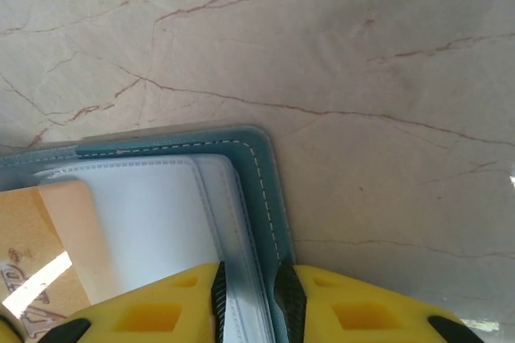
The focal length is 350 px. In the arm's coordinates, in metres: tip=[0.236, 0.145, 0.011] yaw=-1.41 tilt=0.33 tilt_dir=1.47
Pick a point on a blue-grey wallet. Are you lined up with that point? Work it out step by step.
Blue-grey wallet: at (264, 175)
Going straight down, the gripper lands at: (256, 280)
Offset right in the picture: about 0.002 m
Offset up in the picture: about 0.030 m
Picture right, in the arm's axes = (cos(yaw), sin(yaw)) = (cos(-1.41), sin(-1.41)) = (0.160, -0.987)
Picture up, in the arm's axes = (-sin(yaw), cos(yaw)) = (0.987, 0.160)
Move = offset right * picture right + offset up * picture up = 0.002 * (0.160, -0.987) + 0.030 * (0.987, 0.160) = (0.030, 0.003) m
New position = tip + move = (0.236, 0.145) + (0.030, 0.003) = (0.266, 0.148) m
Length of the move = sqrt(0.030^2 + 0.003^2) = 0.030 m
Lined up (within 0.02 m)? 0.030 >= 0.02, so no
